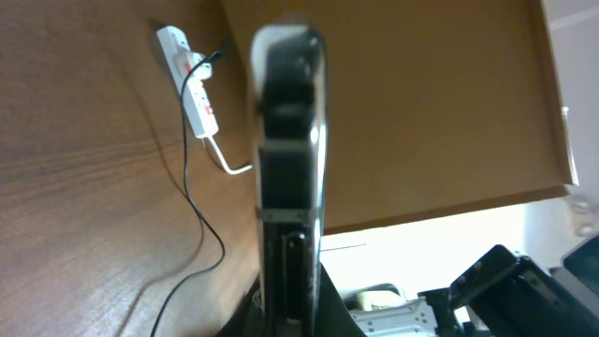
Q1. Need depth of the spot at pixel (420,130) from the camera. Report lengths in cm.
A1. 85.8 cm.

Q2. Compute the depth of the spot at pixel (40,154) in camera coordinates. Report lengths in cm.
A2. 29.9 cm.

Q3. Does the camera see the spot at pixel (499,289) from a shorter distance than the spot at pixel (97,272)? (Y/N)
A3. Y.

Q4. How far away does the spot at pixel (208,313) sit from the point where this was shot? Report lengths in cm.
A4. 47.3 cm.

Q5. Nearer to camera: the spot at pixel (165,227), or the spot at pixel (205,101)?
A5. The spot at pixel (165,227).

